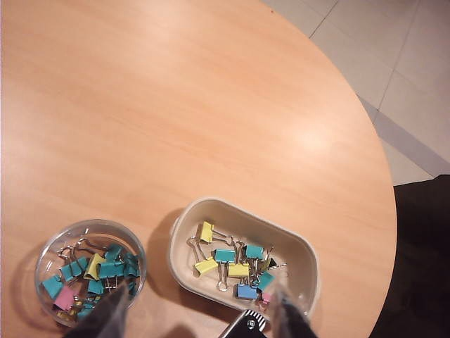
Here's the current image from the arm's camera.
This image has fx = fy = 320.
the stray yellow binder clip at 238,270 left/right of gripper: Right.
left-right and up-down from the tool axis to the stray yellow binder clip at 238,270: Right: 0.016m and down: 0.223m.
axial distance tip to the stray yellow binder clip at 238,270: 0.223m.
